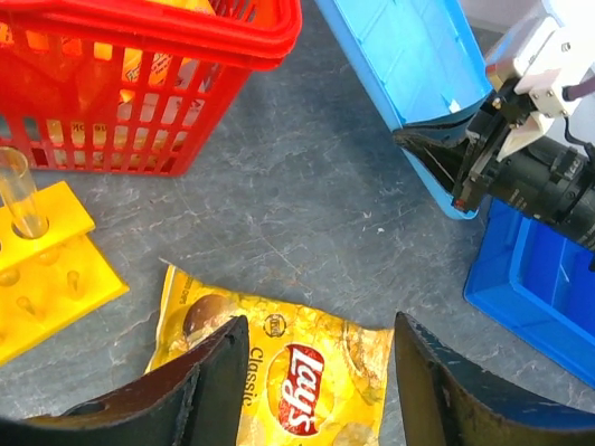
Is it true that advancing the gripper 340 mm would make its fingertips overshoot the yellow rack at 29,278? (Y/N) Y
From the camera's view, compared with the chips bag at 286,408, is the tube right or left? left
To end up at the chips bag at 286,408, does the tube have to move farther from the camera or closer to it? farther
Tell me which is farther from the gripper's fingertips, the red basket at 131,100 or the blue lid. blue lid
